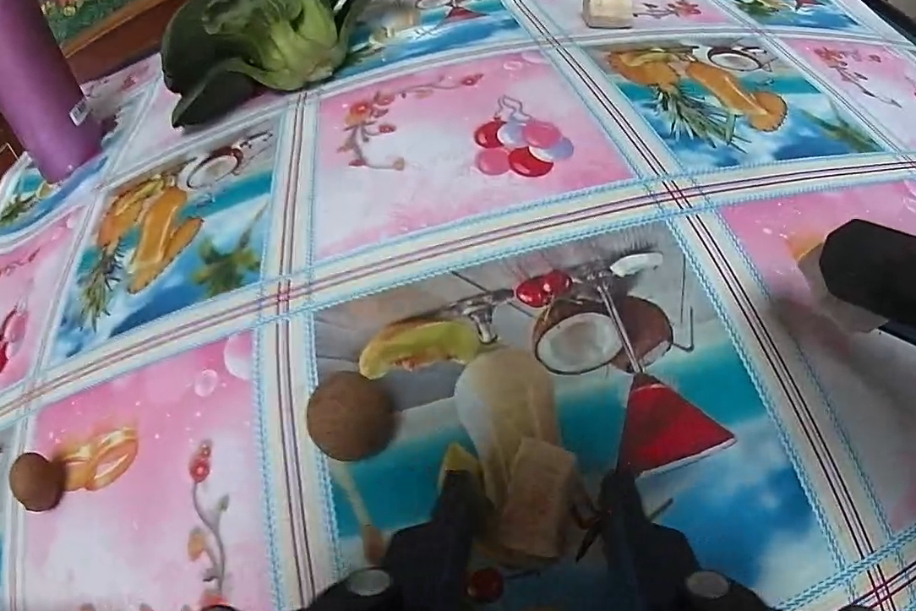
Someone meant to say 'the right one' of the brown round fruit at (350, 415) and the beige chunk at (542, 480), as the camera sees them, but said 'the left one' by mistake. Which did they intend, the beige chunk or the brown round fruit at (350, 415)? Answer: the beige chunk
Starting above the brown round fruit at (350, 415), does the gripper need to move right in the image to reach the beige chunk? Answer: yes
